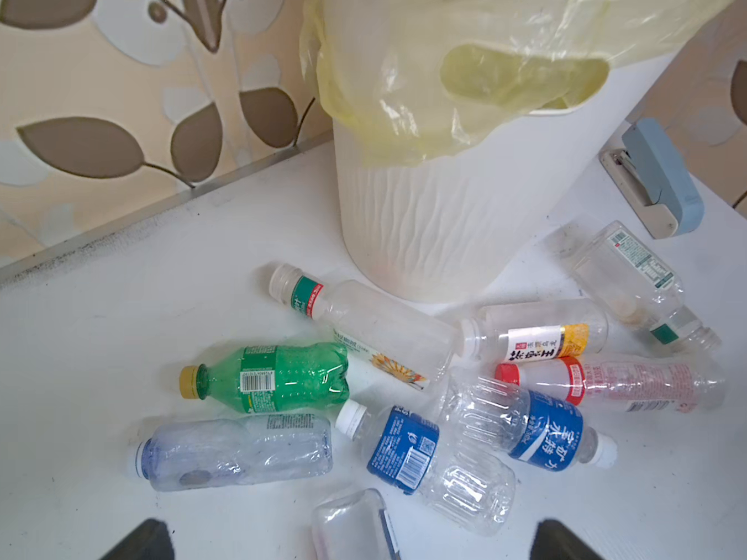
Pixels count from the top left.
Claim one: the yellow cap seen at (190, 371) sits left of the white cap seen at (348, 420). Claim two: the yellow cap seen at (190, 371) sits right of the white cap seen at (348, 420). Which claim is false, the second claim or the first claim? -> The second claim
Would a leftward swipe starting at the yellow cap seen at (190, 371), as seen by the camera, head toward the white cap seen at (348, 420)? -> No
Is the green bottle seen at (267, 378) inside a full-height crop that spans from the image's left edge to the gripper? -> Yes
